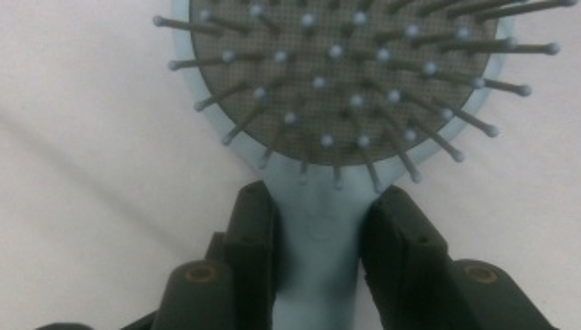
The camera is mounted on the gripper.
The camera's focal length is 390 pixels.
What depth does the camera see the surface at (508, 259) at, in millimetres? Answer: 113 mm.
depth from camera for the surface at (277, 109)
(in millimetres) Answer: 76 mm.
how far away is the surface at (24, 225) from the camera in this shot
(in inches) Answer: 4.2 in.
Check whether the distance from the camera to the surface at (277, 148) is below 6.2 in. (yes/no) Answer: Yes.
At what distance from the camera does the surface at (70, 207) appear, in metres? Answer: 0.107 m.
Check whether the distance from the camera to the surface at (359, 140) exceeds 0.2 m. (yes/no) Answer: No.
